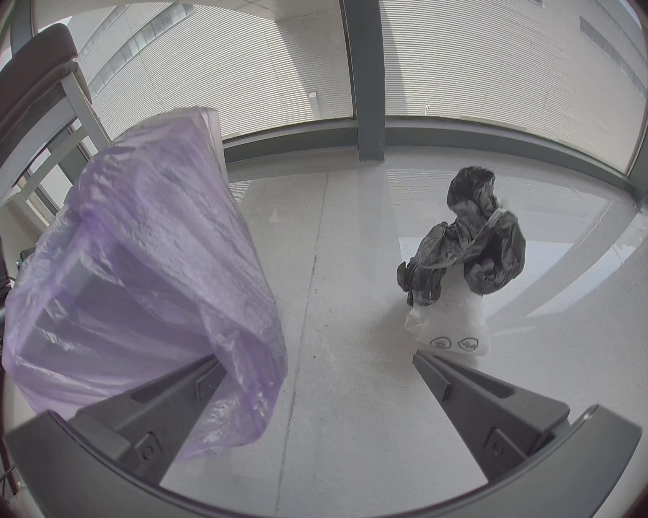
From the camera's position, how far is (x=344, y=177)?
44.5 cm

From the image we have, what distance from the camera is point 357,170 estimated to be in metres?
0.456

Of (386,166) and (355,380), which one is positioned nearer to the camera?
(355,380)

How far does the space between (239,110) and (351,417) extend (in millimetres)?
804

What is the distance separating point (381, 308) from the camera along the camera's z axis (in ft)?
0.845

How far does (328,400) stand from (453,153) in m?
0.625

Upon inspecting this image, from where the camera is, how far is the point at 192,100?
47.9 centimetres

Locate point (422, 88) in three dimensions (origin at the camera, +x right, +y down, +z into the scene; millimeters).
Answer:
(281, -476, 413)

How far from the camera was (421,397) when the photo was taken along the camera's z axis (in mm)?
184

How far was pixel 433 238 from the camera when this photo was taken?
0.187m

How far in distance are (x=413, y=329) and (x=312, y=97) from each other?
0.637 meters

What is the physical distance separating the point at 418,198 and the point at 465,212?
24.4cm

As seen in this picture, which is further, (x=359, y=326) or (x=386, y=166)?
(x=386, y=166)

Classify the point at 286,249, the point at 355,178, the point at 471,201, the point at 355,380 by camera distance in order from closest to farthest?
the point at 471,201, the point at 355,380, the point at 286,249, the point at 355,178

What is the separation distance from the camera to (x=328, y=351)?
9.34 inches

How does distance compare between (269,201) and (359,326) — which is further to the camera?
(269,201)

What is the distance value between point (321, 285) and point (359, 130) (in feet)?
1.231

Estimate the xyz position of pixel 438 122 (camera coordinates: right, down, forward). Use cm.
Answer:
(33.7, -39.5, 45.7)

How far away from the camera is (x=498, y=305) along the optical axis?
220mm

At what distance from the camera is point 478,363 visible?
188 mm

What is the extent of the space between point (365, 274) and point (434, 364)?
0.220 metres

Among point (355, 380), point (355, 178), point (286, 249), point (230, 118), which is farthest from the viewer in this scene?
point (230, 118)

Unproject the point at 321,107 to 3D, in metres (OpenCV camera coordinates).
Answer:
(-0.005, -0.456, 0.507)
